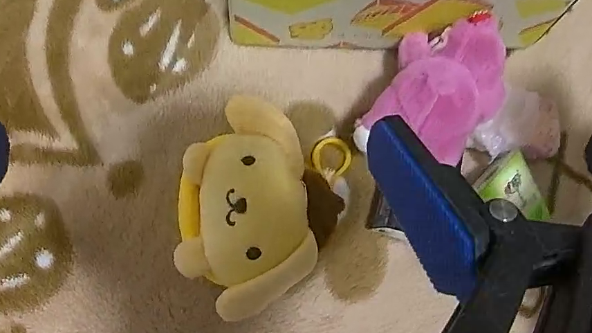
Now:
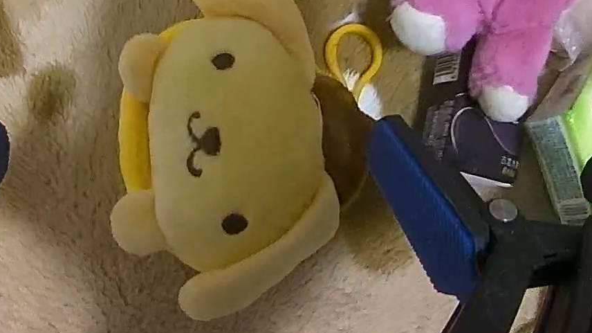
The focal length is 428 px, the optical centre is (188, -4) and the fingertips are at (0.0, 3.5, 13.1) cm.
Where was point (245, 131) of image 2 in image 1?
[261, 201]
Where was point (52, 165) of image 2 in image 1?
[125, 225]
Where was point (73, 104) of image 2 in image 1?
[141, 187]
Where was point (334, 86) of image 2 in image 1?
[317, 176]
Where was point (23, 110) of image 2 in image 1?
[103, 189]
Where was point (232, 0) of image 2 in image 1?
[254, 123]
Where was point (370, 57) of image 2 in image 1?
[342, 159]
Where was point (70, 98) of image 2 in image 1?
[140, 183]
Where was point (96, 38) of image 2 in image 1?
[156, 143]
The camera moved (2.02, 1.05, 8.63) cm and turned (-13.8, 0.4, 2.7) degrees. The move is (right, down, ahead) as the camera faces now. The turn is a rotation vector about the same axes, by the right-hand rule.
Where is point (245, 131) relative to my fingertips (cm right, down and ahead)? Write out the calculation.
In image 1: (261, 201)
Lens distortion: too large to triangulate
Depth by eye ≈ 11.1 cm
Right of the camera ≈ 1.5 cm
Down from the camera ≈ 3.7 cm
Offset = (right, down, depth) - fingertips = (1.5, 3.7, 11.1) - (0.0, 3.5, 13.1) = (1.5, 0.2, -2.0) cm
Is that point where the fingertips would close? yes
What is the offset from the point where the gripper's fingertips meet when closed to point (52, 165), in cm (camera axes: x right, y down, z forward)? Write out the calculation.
In image 1: (125, 225)
Lens distortion: large, but it has little effect on this depth
Without the rotation = (125, 225) rotated by (13.8, -0.4, -2.7) degrees = (135, 108)
Parallax in x = 135 - 52 = 83 px
Pixels from centre = 135 - 188 = -53 px
Depth = (focal length · move right - pixels from centre · move ahead) / parallax = (428 · 2.02 - (-53) · 8.63) / 83 = (864.56 - (-457.39)) / 83 = 1321.95 / 83 = 15.9 cm
Right of the camera ≈ -5.5 cm
Down from the camera ≈ 6.9 cm
Offset = (right, down, depth) - fingertips = (-5.5, 6.9, 15.9) - (0.0, 3.5, 13.1) = (-5.5, 3.4, 2.8) cm
Is that point where the fingertips would close? no
